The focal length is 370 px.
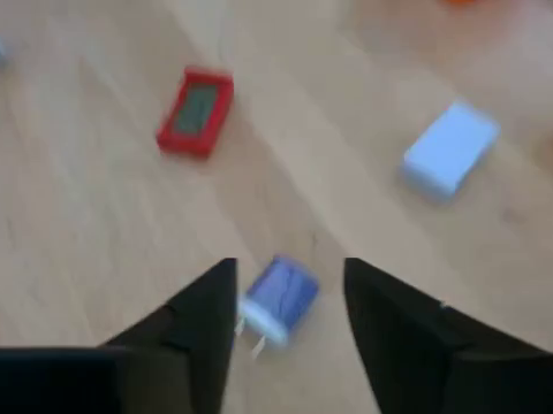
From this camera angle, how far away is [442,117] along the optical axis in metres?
0.243

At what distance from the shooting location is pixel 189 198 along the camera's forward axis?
0.231 meters

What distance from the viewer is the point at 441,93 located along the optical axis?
0.895ft

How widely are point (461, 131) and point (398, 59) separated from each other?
0.276ft

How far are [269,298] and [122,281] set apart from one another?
0.087 metres

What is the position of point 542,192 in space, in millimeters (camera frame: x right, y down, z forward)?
(162, -9, 238)

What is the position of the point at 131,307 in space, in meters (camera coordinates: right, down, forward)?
(-0.078, 0.054, 0.200)

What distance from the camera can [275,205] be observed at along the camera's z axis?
0.755 feet

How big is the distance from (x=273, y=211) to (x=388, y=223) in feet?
0.223

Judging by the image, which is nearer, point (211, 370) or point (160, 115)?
point (211, 370)

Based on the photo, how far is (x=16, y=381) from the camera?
0.036 meters

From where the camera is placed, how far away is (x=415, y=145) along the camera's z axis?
0.765ft

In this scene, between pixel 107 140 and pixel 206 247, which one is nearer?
pixel 206 247

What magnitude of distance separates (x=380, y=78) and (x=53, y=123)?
0.233 metres

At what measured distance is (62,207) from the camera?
0.225 metres

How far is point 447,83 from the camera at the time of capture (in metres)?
0.277

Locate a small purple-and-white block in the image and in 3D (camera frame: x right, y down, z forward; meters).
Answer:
[279,294], at (0.001, 0.041, 0.177)

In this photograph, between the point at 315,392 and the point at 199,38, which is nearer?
the point at 315,392
